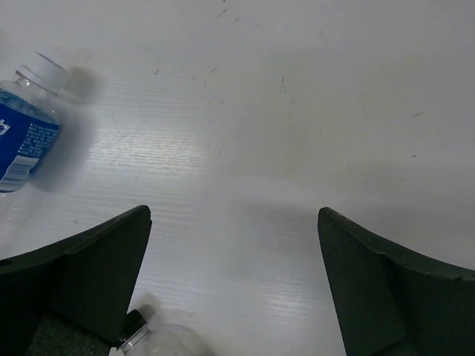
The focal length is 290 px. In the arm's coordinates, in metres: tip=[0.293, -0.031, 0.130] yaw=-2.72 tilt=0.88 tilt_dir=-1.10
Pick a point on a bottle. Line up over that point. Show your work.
Bottle: pixel (28, 99)
Where the gripper would land: (245, 198)
Offset right in the picture ≈ -0.173 m
Offset up in the picture ≈ 0.080 m
Picture right, in the arm's axes = (cos(yaw), sin(yaw)) = (cos(-2.72), sin(-2.72)) = (-0.912, -0.409)
Picture up, in the arm's axes = (-sin(yaw), cos(yaw)) = (0.409, -0.912)
Move = offset right × picture right + offset up × picture up = -0.173 × (-0.912, -0.409) + 0.080 × (0.409, -0.912) = (0.190, -0.002) m
Target = tip + move = (0.293, -0.031) + (0.190, -0.002) = (0.483, -0.033) m
Length of the move = √(0.190² + (-0.002)²) = 0.190 m
Lined up to begin with (within 0.02 m)? 0.190 ≥ 0.02, so no
